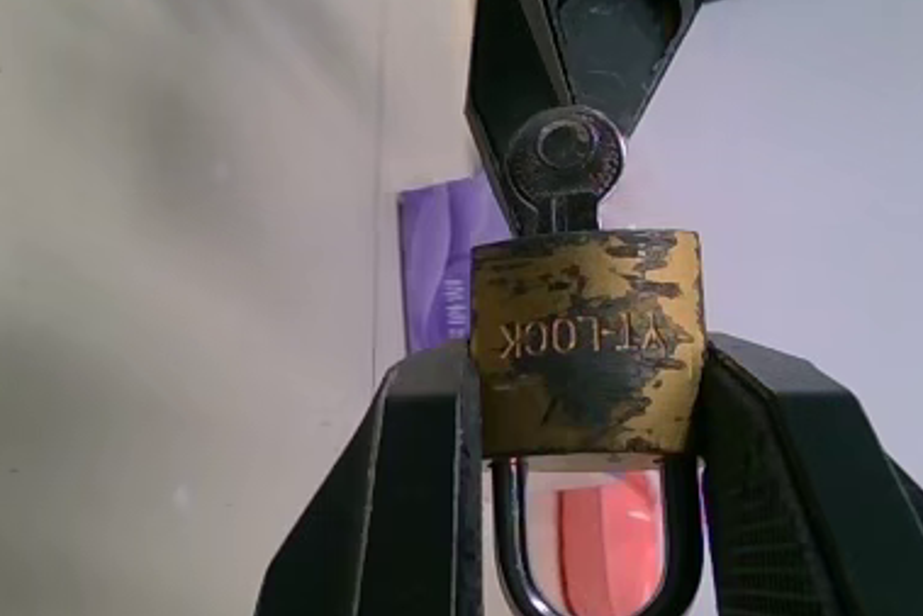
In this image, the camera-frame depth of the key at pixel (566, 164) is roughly 10.5 centimetres.
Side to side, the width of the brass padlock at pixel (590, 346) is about 2.3 centimetres.
